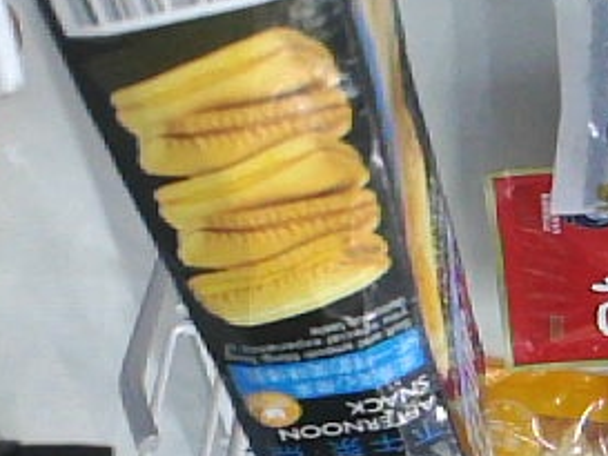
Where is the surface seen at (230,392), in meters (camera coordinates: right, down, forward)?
(-0.012, 0.028, 0.185)

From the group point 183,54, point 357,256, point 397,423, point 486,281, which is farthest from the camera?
point 486,281

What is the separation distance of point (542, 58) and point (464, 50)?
0.039m

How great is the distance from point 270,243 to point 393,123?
26 mm

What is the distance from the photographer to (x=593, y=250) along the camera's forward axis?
538mm

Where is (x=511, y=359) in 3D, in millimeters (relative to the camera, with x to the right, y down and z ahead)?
(116, 74, 607)

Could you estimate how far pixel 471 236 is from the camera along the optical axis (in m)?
0.604

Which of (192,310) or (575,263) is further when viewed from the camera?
(575,263)

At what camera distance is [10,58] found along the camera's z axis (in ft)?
0.463

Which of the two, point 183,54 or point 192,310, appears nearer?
point 183,54

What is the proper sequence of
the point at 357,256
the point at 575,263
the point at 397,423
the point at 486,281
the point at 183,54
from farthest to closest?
the point at 486,281 → the point at 575,263 → the point at 397,423 → the point at 357,256 → the point at 183,54

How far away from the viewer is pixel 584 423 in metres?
0.658

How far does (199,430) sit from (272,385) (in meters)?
0.595

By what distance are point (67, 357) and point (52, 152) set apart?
177 mm

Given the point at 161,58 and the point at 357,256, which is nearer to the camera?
the point at 161,58

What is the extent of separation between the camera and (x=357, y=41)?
144mm

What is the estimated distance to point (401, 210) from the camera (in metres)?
0.163

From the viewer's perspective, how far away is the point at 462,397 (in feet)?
0.717

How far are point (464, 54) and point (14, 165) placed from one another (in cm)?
25.5

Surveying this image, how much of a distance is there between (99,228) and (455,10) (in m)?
0.251

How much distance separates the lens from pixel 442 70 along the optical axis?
0.539 m

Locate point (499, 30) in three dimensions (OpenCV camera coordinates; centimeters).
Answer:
(9.4, -9.5, 52.1)

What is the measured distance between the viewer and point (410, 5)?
20.30 inches
